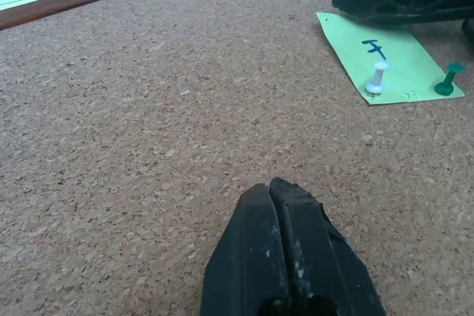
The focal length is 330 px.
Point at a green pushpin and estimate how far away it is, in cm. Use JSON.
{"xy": [448, 79], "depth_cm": 14.7}
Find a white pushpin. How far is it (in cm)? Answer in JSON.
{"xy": [377, 78], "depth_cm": 14.4}
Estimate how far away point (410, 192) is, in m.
0.113
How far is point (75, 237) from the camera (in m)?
0.099
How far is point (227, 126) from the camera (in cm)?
13.2
